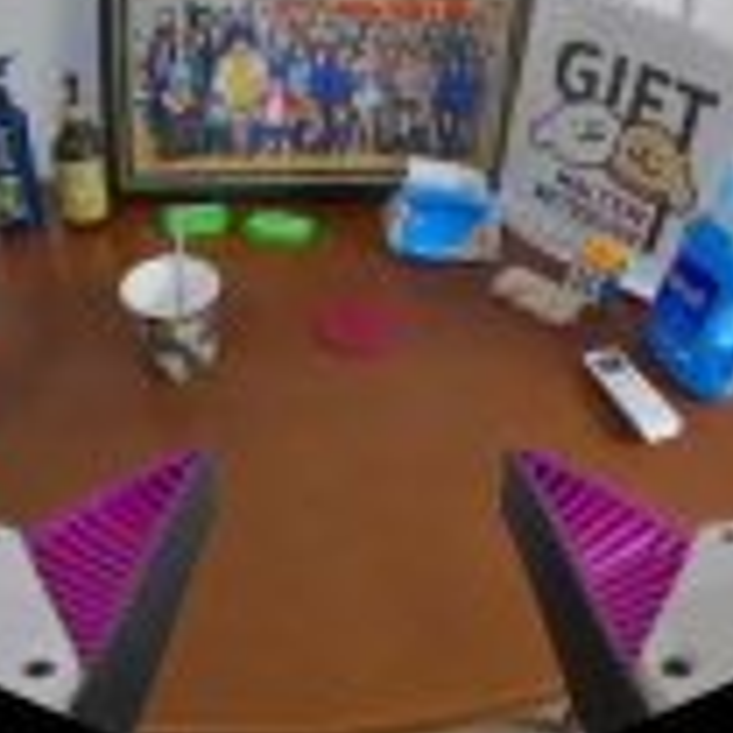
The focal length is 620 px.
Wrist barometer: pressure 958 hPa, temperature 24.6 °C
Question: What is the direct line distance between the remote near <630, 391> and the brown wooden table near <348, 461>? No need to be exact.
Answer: 0.30m

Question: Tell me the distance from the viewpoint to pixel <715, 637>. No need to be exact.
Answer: 0.08m

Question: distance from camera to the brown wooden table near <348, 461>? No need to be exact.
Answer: 0.55m

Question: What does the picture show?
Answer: A gripper with two jaws faces a wooden table holding various household items, with a framed group picture and a white bag at the back.

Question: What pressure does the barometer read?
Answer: 958 hPa

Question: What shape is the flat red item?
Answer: It is round, like a disc.

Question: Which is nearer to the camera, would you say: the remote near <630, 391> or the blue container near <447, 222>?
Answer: The remote

